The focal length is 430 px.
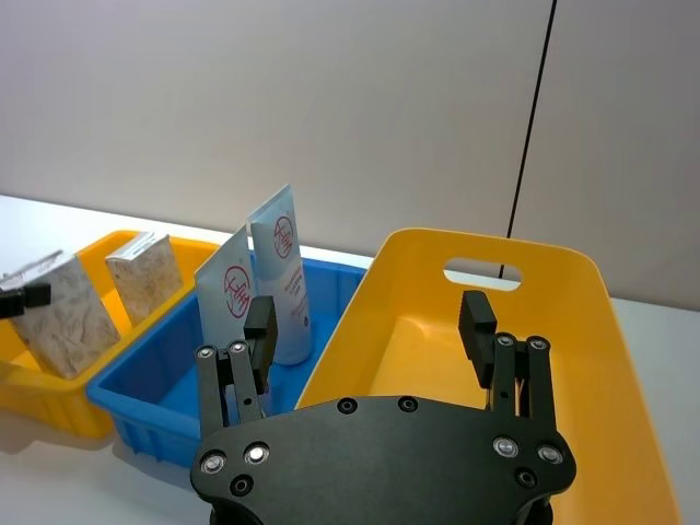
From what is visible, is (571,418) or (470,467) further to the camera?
(571,418)

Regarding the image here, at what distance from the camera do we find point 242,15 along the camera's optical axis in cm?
49.4

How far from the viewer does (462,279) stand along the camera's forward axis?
58.2cm

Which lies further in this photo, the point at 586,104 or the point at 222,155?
the point at 222,155

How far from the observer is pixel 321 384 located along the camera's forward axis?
27.1cm

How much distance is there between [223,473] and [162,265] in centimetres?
39.3

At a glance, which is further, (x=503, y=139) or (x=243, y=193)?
(x=243, y=193)

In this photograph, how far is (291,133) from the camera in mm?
559

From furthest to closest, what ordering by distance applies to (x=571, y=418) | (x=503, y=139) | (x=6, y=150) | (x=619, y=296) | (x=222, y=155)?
1. (x=6, y=150)
2. (x=222, y=155)
3. (x=619, y=296)
4. (x=503, y=139)
5. (x=571, y=418)

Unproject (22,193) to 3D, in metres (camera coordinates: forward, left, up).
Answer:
(0.786, 0.610, 0.125)

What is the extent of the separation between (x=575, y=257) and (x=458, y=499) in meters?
0.326

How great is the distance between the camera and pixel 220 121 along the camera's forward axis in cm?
58.4

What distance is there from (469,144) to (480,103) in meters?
0.047

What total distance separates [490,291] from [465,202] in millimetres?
146

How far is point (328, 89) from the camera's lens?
0.509 metres

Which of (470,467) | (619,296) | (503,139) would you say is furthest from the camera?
(619,296)

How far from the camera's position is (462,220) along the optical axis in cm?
54.8

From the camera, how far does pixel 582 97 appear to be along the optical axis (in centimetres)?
42.5

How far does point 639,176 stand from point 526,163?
0.113m

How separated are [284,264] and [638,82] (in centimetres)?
37.3

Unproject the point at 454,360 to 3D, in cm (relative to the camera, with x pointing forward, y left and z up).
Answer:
(44.5, -10.6, -10.4)

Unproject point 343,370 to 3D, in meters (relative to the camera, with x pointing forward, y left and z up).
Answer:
(0.322, 0.006, -0.082)

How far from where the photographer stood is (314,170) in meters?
0.579
